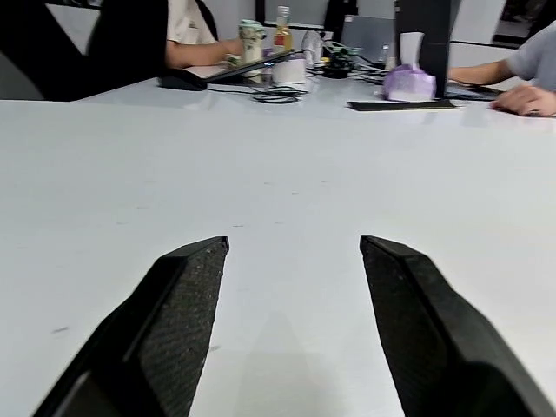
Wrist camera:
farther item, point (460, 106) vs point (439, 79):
Point (439, 79)
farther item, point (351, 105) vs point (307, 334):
Point (351, 105)
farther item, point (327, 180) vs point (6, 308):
Point (327, 180)
